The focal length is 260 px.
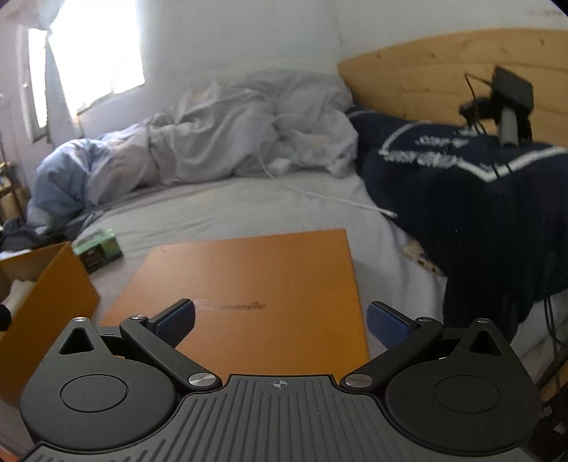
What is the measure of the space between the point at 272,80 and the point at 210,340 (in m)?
1.021

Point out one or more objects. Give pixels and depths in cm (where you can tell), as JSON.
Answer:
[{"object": "small green box", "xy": [97, 250], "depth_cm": 42.3}, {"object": "open orange box", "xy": [42, 305]}, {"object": "orange box lid", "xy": [256, 295], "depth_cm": 24.5}]

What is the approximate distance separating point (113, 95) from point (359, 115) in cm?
125.9

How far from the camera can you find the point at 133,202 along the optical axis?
78.2 centimetres

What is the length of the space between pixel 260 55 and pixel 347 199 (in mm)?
1055

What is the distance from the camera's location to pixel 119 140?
951 millimetres

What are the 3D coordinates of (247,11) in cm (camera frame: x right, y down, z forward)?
(-17.1, -114.3, 97.8)

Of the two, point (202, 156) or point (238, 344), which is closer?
point (238, 344)

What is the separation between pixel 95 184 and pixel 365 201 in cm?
89.7

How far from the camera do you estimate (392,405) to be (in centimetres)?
4.6

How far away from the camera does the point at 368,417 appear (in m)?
0.044

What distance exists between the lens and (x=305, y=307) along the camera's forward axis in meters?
0.223

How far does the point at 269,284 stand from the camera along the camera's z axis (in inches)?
10.06

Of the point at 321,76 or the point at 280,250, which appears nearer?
the point at 280,250

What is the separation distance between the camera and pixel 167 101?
3.727ft

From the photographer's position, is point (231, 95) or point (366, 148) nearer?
point (366, 148)

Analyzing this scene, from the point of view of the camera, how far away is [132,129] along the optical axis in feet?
3.422

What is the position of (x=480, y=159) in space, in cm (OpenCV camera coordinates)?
(23.3, -9.2, 23.9)
